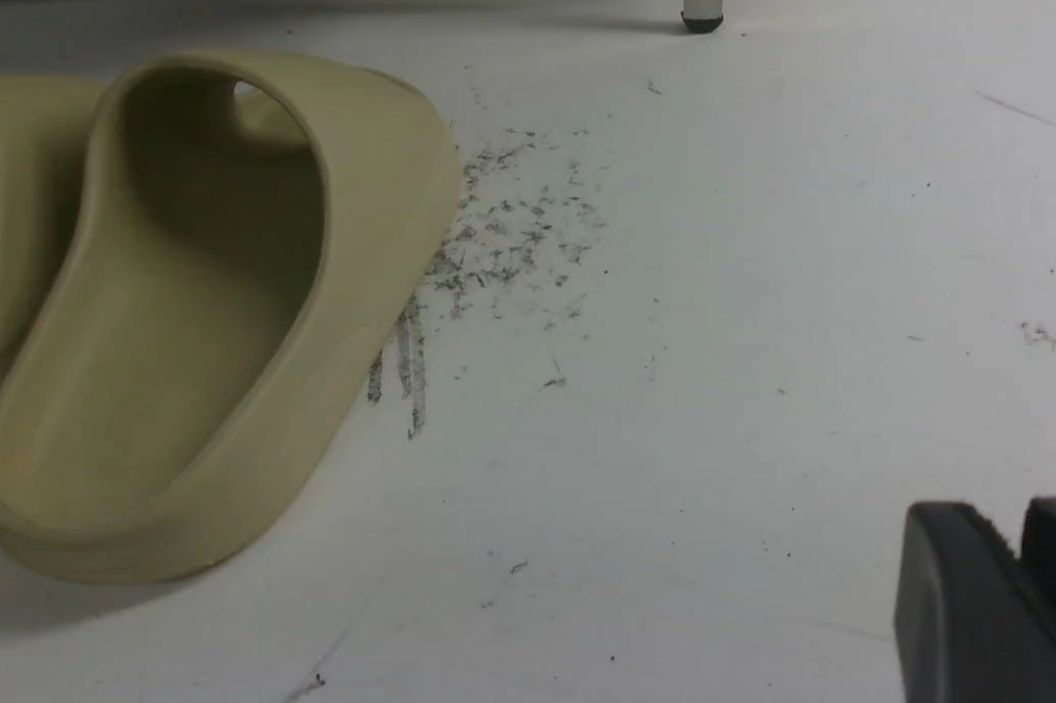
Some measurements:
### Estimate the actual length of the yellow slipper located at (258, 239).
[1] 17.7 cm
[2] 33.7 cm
[1] 17.7 cm

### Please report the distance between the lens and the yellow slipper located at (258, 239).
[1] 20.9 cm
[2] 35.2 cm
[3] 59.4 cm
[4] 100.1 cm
[2] 35.2 cm

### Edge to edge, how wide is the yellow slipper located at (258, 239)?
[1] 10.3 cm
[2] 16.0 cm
[1] 10.3 cm

